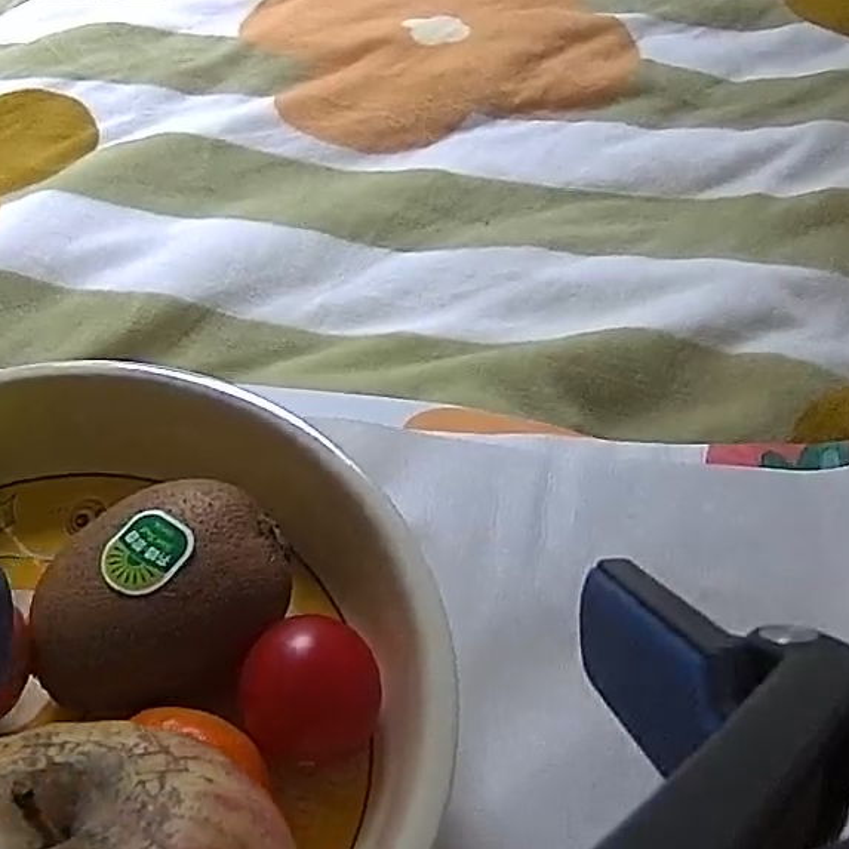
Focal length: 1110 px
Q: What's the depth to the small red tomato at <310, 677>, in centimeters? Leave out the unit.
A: 22.7
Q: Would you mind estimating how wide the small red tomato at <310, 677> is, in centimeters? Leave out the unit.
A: 3.0
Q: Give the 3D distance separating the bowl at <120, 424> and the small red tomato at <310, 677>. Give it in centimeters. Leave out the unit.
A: 9.6
